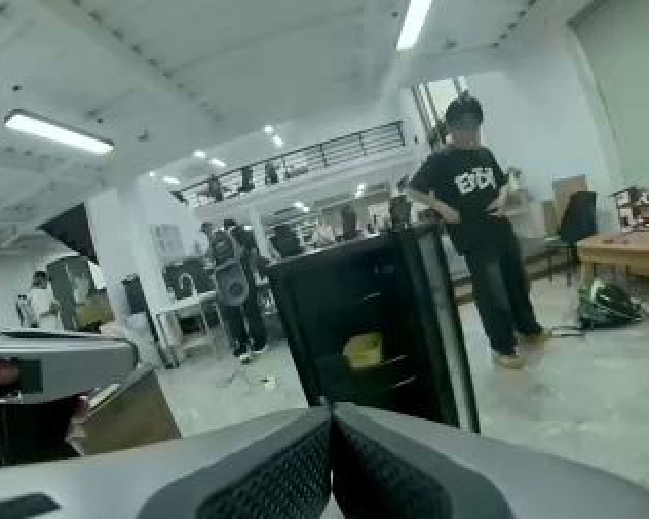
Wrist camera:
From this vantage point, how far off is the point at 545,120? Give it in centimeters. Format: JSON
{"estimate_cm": 301.2}
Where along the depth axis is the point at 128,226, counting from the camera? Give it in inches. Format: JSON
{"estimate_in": 158.3}
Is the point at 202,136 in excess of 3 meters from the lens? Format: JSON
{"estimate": true}
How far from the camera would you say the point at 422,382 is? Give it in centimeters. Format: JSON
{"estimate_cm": 88.0}
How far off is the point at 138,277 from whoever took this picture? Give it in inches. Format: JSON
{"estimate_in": 166.5}
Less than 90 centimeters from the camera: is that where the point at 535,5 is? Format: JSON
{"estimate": false}
